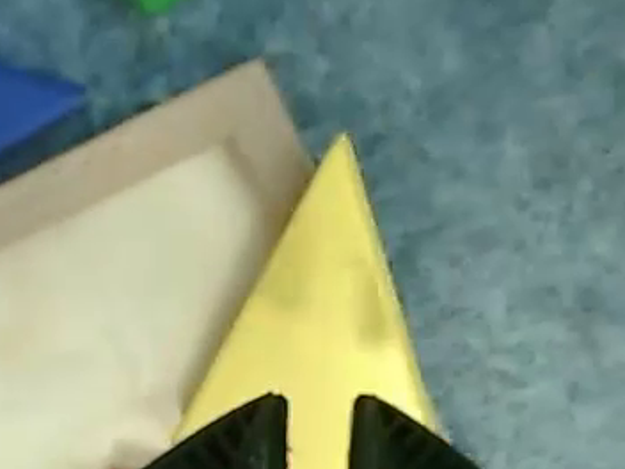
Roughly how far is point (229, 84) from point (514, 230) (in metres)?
0.057

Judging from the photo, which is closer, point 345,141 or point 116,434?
point 345,141

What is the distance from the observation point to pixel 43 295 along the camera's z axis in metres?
0.145

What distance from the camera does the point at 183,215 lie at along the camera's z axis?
0.141 meters

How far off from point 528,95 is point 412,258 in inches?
1.38

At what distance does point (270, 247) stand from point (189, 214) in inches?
0.60

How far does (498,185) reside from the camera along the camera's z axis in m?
0.142

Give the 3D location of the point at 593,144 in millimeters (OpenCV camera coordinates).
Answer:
(49, -16, 140)

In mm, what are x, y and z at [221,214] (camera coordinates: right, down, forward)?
(-16, -4, 140)

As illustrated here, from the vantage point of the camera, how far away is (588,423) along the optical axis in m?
0.157

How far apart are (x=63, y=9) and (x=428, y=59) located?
61 mm

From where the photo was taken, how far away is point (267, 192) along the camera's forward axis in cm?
13.5

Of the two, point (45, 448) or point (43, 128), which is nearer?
point (43, 128)

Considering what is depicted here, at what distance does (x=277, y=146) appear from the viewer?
0.132 metres

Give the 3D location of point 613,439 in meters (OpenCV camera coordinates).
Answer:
(0.061, 0.041, 0.158)

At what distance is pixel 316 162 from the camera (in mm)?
141

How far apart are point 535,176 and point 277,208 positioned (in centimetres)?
4.6

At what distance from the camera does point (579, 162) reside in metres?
0.141

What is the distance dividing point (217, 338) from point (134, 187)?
0.103 feet

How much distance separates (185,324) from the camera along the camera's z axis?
5.78 inches
